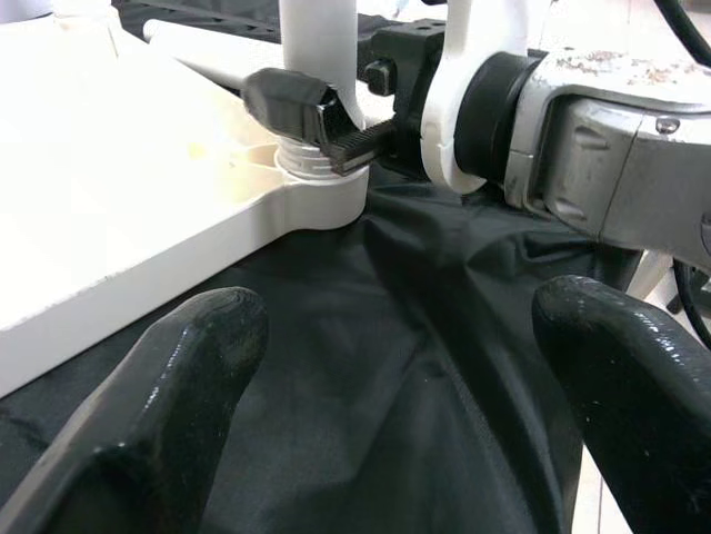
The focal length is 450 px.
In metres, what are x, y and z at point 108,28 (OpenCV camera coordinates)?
(-0.201, -0.193, 0.352)

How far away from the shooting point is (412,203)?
278 millimetres

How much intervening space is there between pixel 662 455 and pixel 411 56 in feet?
0.491

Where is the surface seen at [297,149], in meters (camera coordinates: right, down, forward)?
(-0.033, -0.061, 0.228)

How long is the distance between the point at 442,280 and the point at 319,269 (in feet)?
0.215

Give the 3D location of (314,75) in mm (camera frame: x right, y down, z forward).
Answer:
(-21, -87, 199)

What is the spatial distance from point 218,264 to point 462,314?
0.125 metres

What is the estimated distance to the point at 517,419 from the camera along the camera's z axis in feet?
0.620

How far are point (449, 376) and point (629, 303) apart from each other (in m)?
0.133

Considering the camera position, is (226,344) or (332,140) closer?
(226,344)

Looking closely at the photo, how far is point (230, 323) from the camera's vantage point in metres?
0.082

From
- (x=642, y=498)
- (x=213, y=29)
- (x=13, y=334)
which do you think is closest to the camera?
(x=642, y=498)

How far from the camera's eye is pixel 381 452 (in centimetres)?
17.4

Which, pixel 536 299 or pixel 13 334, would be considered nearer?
pixel 536 299

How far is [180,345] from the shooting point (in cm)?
6.8

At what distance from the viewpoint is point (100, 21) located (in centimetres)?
35.4

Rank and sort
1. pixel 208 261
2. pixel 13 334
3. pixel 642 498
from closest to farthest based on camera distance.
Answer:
1. pixel 642 498
2. pixel 13 334
3. pixel 208 261

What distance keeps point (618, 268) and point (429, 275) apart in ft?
0.357

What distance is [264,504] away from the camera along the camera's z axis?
15.8 cm

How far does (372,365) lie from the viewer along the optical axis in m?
0.201

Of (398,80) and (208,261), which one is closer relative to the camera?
(398,80)

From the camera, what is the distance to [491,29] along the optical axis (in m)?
0.148

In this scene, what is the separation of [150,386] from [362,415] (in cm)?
13.3
